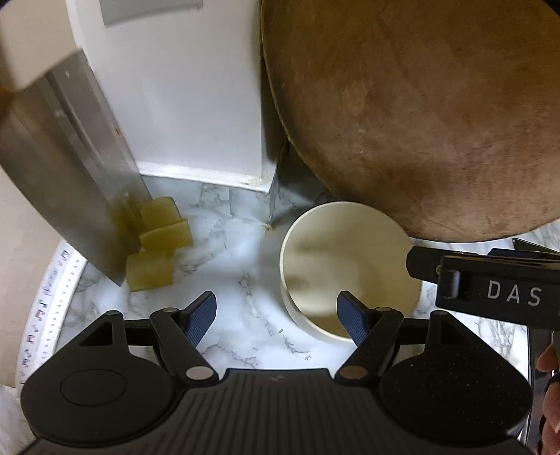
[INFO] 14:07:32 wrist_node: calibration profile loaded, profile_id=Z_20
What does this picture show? A cream, cup-like cylinder sits on a grey marbled surface in front of a large brown rounded object, with black robot fingers at the bottom and a metal sheet and small yellow blocks on the left.
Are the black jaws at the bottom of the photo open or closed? The jaws are open.
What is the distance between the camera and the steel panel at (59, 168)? 13 cm
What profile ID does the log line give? The profile ID is Z_20.
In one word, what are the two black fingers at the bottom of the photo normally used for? Grasping
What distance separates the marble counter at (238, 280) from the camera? 23 cm
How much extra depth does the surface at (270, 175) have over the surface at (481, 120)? 10 cm
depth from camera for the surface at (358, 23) 9 cm
